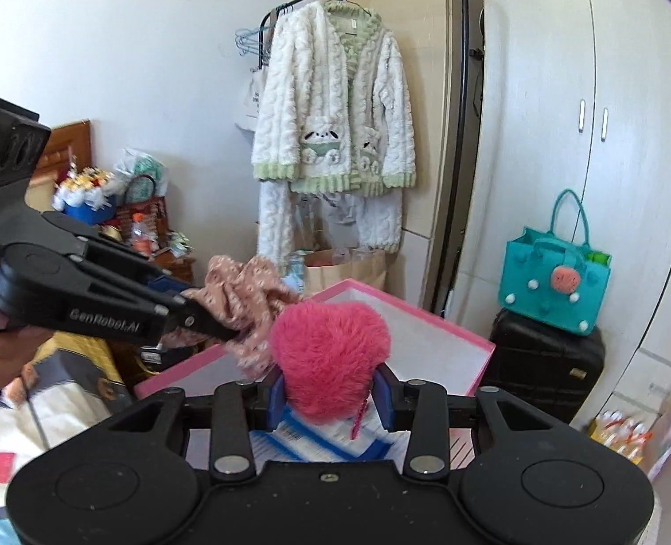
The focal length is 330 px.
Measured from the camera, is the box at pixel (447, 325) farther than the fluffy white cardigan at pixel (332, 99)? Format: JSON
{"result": false}
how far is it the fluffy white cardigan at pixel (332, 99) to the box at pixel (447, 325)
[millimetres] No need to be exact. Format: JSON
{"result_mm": 798}
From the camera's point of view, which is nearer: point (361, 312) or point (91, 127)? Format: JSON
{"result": "point (361, 312)"}
